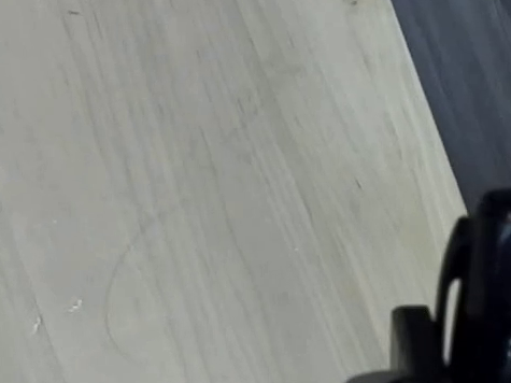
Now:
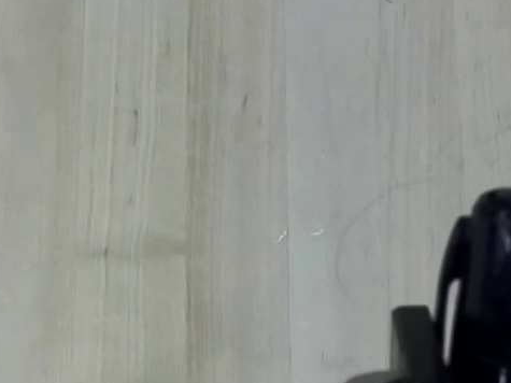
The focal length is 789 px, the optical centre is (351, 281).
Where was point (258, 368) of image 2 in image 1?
out of view
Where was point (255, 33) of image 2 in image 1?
out of view
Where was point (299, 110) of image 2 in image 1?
[9, 177]
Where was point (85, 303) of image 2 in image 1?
out of view
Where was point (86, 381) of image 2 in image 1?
out of view
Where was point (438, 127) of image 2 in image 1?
[175, 139]
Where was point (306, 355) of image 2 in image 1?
out of view
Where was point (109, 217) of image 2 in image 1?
out of view
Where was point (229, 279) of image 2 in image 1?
out of view
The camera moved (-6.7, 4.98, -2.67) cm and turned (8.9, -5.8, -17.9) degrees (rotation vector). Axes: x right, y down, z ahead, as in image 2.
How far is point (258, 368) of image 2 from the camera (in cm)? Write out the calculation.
In image 1: out of view, so can't triangulate
Depth by eye ≈ 32.2 cm
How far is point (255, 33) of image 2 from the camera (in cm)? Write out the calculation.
In image 1: out of view, so can't triangulate
Depth by eye ≈ 34.9 cm
